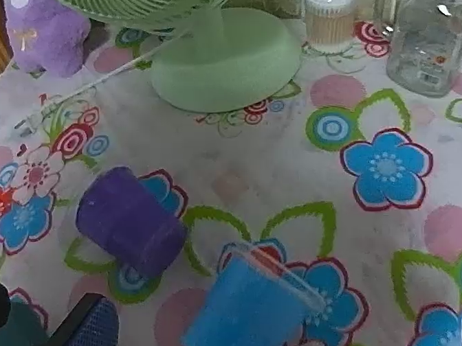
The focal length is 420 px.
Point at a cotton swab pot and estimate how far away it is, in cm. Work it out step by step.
Location: (330, 14)
Endpoints: (303, 15), (355, 15)
Size in pixels = 355 - 303 = 52 px
Physical size ≈ 5.7 cm
Distance = focal length * physical size / size in pixels = 420 * 5.7 / 52 = 46.0 cm
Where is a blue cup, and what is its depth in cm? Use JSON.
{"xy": [248, 319], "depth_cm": 25.3}
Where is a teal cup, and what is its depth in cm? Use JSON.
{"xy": [15, 338], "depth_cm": 25.2}
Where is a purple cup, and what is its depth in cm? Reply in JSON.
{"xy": [128, 221], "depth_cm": 30.1}
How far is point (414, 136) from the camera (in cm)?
40.3
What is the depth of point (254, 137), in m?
0.412
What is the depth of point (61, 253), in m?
0.349
